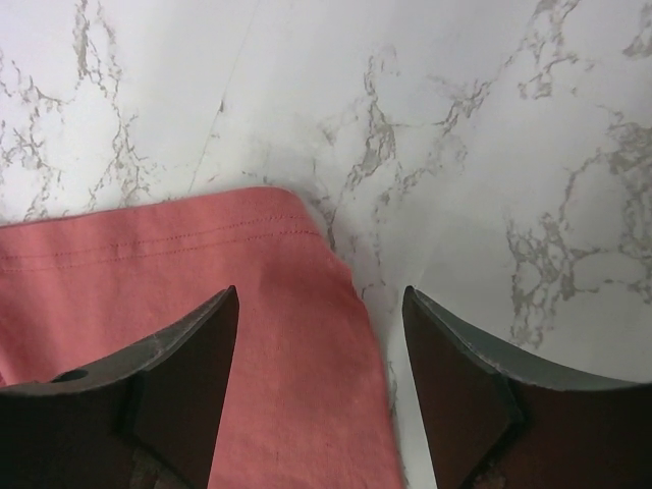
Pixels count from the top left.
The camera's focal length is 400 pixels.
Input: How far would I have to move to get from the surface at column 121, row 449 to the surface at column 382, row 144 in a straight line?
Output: Looks like 13.5 cm.
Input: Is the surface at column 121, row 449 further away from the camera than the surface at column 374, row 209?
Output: No.
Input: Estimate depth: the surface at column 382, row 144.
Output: Somewhere near 16.2 cm.
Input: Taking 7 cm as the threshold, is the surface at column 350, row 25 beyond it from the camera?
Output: Yes.
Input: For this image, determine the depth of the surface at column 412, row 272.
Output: About 15.9 cm from the camera.
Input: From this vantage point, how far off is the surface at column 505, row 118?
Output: It's about 15.3 cm away.
